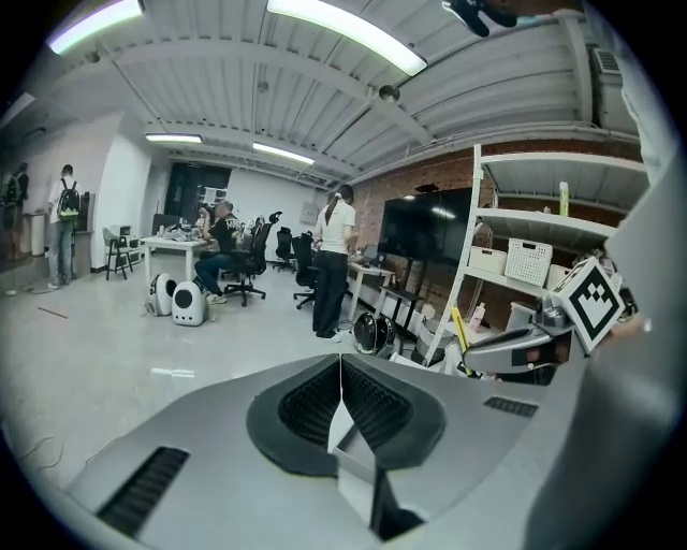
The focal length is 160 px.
> The surface at (232,187) or the surface at (419,342): which one is nearer the camera?
The surface at (419,342).
> Estimate depth: the surface at (408,210). In feet, please.
Around 5.6 ft.
> How far away does the surface at (298,175) sit from the point where this was shot? In feet, please.
Around 13.2 ft.
